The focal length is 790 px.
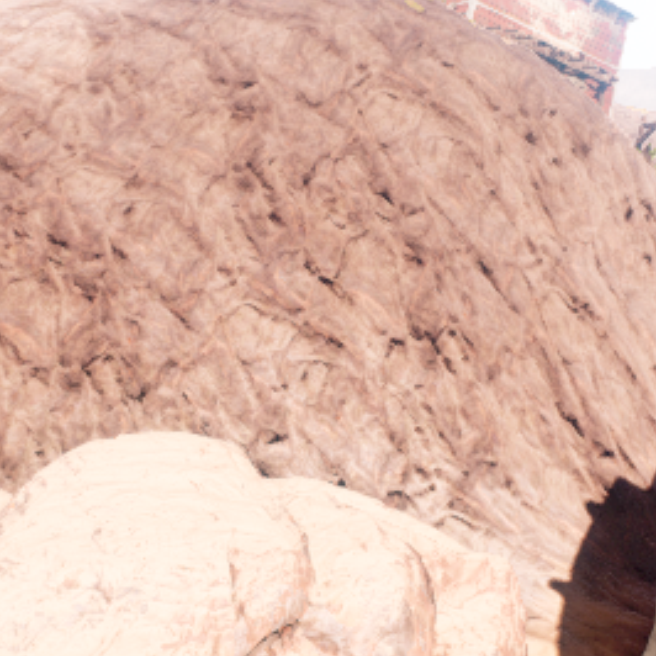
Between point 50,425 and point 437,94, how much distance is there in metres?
7.64

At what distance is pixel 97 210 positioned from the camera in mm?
10504

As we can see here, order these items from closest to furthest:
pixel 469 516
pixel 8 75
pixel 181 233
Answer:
1. pixel 469 516
2. pixel 181 233
3. pixel 8 75

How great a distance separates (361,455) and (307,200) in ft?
12.7

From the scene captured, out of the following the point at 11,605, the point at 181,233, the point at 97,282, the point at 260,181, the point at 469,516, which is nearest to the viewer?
the point at 11,605

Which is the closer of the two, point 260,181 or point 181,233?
point 181,233

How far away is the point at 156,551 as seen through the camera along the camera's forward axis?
284cm

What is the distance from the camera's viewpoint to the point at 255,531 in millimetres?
3094

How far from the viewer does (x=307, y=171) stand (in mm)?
11309

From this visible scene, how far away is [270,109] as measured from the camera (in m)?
12.0

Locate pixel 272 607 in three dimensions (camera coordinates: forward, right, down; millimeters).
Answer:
(2775, -208, 1008)

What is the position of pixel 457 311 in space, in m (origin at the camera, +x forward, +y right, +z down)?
(10.47, 1.63, -0.19)

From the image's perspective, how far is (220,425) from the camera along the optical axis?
28.6 ft

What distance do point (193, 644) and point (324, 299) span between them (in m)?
7.69

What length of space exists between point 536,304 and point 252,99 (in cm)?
519

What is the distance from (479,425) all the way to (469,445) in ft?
1.08

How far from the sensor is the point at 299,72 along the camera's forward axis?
12509mm

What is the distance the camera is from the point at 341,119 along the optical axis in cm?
1195

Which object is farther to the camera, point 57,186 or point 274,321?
point 57,186

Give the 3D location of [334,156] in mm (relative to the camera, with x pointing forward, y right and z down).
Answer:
(11524, 33, -2437)

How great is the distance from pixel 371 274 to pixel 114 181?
12.5 ft

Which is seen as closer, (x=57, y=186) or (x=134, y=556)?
(x=134, y=556)

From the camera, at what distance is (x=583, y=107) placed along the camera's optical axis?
513 inches
